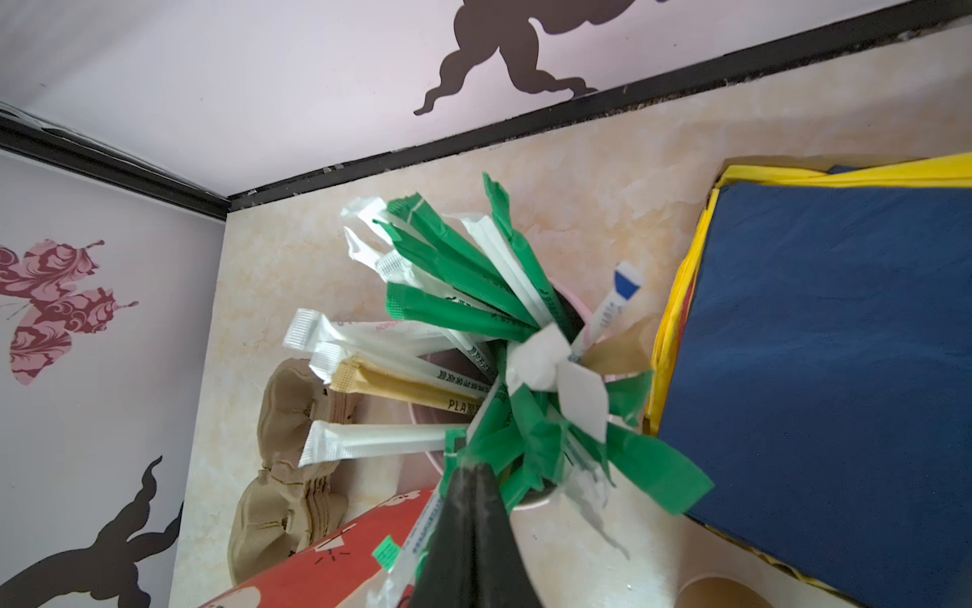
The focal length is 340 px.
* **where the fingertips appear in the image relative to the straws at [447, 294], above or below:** below
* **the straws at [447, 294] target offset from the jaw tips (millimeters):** 9 left; 16 up; 75 forward
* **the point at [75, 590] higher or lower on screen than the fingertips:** lower
